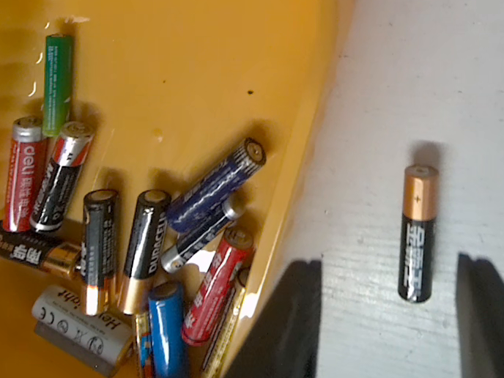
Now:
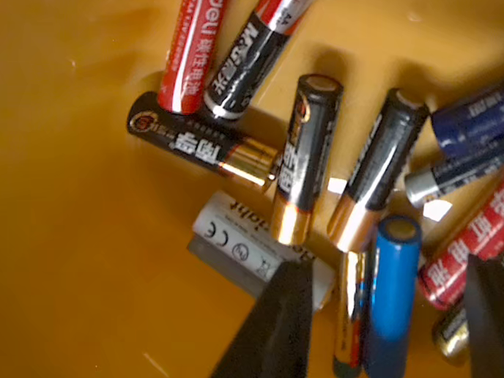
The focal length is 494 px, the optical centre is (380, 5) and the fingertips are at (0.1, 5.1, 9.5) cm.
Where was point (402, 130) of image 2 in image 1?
[145, 219]
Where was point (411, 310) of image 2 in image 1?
[183, 350]
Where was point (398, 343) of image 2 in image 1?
out of view
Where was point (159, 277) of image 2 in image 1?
[11, 355]
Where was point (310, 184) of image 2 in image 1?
[100, 268]
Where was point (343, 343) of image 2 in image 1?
out of view
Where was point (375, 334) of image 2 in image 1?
[159, 375]
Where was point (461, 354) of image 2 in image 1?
out of view
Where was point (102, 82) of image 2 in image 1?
out of view
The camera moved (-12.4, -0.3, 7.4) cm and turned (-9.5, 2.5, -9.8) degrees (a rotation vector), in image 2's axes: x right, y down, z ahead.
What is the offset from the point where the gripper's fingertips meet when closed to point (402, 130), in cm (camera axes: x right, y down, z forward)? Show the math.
Match in image 1: (145, 219)
Lens distortion: small
Without the rotation = (145, 219) rotated by (9.5, -2.5, 9.8) degrees = (105, 89)
Shift in x = 105 - 402 = -297 px
Pixels from centre = 105 - 380 = -275 px
Depth = (focal length * move right - pixels from centre * move ahead) / shift = (494 * (-12.4) - (-275) * 7.4) / (-297) = (-6125.6 - (-2035)) / (-297) = -4090.6 / (-297) = 13.8 cm
Right of the camera: about 0.6 cm
Down from the camera: about 3.3 cm
Offset = (right, down, depth) - fingertips = (0.6, 3.3, 13.8) - (0.1, 5.1, 9.5) = (0.5, -1.8, 4.3) cm
Would closing now pinch that exact spot? no
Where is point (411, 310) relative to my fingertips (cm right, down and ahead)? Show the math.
Match in image 1: (183, 350)
Lens distortion: small
Without the rotation = (183, 350) rotated by (9.5, -2.5, 9.8) degrees = (131, 209)
Shift in x = 131 - 411 = -280 px
Pixels from centre = 131 - 380 = -249 px
Depth = (focal length * move right - pixels from centre * move ahead) / shift = (494 * (-12.4) - (-249) * 7.4) / (-280) = (-6125.6 - (-1842.6)) / (-280) = -4283 / (-280) = 15.3 cm
Right of the camera: about 1.0 cm
Down from the camera: about 8.8 cm
Offset = (right, down, depth) - fingertips = (1.0, 8.8, 15.3) - (0.1, 5.1, 9.5) = (0.9, 3.7, 5.8) cm
Would closing now pinch that exact spot? no
